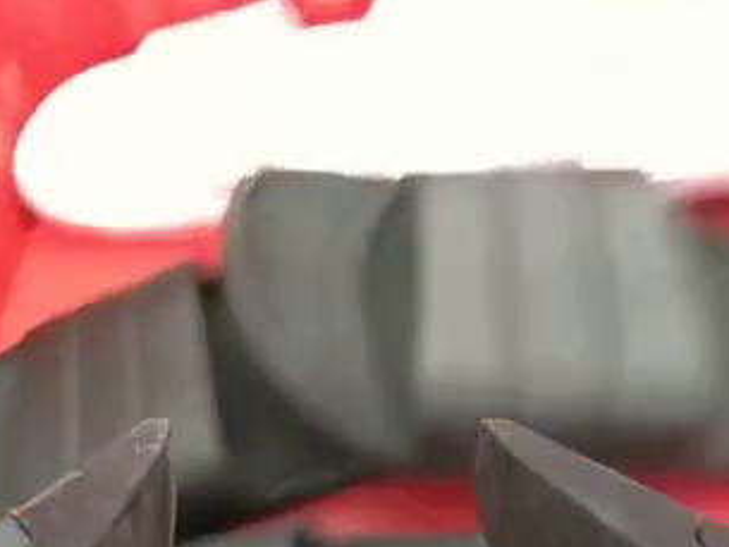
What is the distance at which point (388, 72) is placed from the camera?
1.061 ft

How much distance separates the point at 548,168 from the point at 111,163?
7.61 inches

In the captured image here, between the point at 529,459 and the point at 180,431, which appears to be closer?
the point at 529,459

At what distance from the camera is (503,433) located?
0.101 metres

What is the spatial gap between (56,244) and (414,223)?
0.194 meters

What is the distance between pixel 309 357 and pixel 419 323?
3.6 cm

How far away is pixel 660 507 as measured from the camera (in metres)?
0.080

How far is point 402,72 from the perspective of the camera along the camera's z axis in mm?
317

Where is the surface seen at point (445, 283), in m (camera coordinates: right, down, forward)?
(0.023, 0.003, 0.235)

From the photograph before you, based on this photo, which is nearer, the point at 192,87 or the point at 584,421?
the point at 584,421

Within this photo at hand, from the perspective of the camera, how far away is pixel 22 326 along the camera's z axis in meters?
0.326

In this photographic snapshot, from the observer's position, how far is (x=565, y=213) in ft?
0.812

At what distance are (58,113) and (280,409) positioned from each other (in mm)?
201

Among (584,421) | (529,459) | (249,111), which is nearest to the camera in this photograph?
(529,459)

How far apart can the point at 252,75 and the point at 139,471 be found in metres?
0.279

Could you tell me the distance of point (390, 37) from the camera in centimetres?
33.1

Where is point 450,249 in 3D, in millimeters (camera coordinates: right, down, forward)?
(25, -7, 242)

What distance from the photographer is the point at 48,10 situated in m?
0.347

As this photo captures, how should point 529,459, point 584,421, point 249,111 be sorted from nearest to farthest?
1. point 529,459
2. point 584,421
3. point 249,111

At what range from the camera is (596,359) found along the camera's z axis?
0.726 feet

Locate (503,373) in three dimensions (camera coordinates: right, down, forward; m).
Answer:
(0.037, 0.028, 0.221)

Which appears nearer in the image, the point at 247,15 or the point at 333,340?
the point at 333,340

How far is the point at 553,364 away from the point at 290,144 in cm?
14.6
